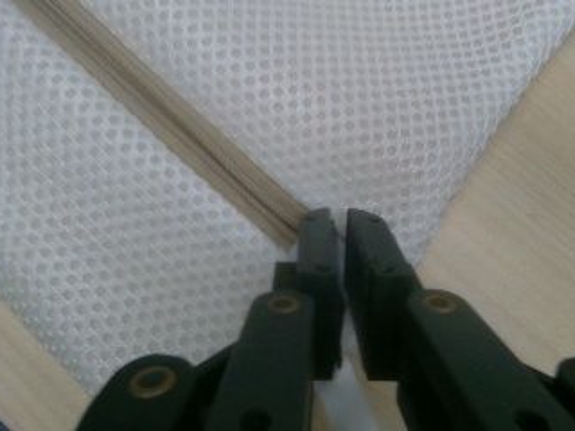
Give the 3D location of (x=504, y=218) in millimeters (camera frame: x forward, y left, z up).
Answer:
(126, -72, -1)

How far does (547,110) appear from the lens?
128mm

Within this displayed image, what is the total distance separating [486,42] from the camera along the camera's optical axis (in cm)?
10.6

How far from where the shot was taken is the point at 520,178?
12.7 cm

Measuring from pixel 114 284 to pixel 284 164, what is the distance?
5.1 cm

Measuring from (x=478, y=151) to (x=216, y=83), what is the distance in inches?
2.79

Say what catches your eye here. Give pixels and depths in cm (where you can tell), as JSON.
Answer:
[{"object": "thin tan strip", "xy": [166, 108], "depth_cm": 10.2}, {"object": "white mesh cloth", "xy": [372, 108]}]

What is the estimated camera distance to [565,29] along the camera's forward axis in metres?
0.12

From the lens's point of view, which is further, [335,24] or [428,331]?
[335,24]

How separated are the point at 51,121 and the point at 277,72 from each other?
59mm

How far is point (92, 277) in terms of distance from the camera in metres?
0.10

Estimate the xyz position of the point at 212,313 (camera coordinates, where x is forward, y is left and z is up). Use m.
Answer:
(0.097, 0.018, -0.024)

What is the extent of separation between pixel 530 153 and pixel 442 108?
0.165 feet

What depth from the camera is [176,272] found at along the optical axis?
3.83 inches

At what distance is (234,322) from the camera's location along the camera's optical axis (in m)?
0.10

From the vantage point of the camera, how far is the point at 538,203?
0.414ft

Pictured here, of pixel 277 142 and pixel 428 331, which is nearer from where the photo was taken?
pixel 428 331
